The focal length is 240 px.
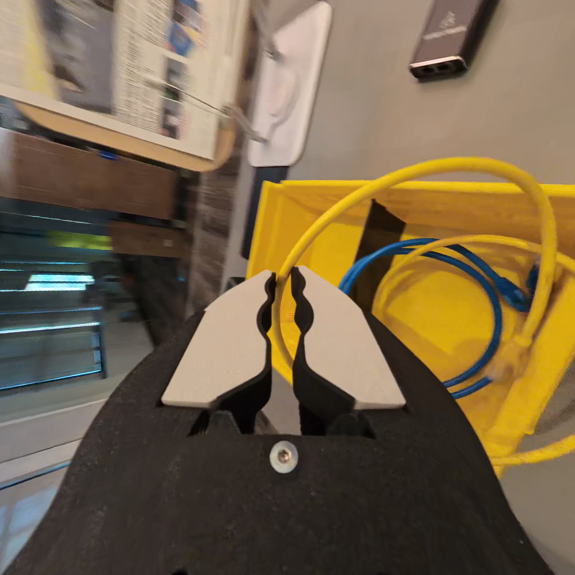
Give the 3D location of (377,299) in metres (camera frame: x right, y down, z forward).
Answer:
(0.104, 0.014, 0.279)

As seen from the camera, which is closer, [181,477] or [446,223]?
[181,477]

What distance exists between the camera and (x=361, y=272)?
247mm

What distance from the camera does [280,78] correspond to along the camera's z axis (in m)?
0.43

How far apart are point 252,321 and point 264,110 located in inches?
20.41

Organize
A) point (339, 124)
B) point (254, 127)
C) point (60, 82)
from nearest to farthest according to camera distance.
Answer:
point (60, 82) < point (339, 124) < point (254, 127)

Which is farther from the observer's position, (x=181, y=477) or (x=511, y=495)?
(x=511, y=495)

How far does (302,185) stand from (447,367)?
237 millimetres

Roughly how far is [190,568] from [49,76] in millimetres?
417

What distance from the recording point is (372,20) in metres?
0.30

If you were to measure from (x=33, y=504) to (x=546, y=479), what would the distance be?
11.077 ft

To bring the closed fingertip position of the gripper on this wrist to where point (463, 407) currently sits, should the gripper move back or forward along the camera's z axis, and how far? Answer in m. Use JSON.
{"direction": "forward", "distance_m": 0.086}

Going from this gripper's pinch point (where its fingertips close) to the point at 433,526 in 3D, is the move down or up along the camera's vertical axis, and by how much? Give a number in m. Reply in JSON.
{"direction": "down", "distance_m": 0.049}

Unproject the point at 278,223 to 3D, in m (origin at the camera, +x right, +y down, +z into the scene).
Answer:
(-0.012, -0.087, 0.328)

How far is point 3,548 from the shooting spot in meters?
1.75

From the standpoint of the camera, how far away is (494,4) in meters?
0.21

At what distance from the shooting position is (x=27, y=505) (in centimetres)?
199.1

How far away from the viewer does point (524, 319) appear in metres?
0.20

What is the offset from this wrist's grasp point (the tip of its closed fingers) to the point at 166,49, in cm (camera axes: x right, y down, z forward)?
(-13.7, -26.3, 13.2)

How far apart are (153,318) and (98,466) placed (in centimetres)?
498.6

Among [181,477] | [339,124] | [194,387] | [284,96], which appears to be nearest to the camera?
[181,477]

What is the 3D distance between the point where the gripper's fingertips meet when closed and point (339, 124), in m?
0.31

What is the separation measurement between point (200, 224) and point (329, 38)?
2.56 m

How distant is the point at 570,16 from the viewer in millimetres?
182

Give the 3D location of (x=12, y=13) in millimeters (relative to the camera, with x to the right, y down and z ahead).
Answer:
(-267, -267, 235)

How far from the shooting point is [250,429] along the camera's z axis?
0.31 meters
